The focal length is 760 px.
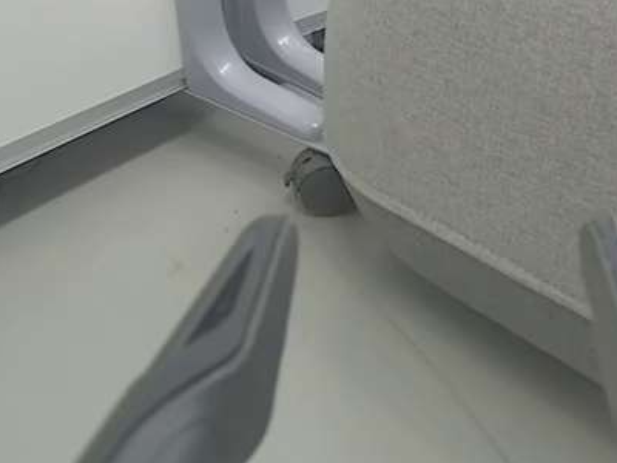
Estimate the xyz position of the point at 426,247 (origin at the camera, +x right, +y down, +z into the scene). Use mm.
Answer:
(77, 11, 485)

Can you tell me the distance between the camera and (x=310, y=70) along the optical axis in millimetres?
723

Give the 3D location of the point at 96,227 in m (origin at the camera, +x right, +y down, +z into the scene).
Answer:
(-0.168, -0.005, 0.659)

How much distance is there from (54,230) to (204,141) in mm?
163

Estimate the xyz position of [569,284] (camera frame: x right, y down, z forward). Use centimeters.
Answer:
(14.3, 3.0, 39.8)

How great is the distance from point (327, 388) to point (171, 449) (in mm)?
457

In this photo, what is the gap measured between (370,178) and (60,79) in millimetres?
279

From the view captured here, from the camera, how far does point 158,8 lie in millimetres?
654

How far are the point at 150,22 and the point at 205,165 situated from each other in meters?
0.139

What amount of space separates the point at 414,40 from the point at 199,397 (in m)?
0.351

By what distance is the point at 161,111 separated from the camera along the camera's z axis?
0.794 metres

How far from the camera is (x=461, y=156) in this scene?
41.0 centimetres

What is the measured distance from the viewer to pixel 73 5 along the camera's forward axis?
1.951 feet

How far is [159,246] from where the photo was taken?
2.095 feet

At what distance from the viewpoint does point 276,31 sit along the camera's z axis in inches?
29.17

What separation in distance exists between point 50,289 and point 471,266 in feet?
1.065

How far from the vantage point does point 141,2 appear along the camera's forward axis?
25.08 inches

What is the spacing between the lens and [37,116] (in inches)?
24.34
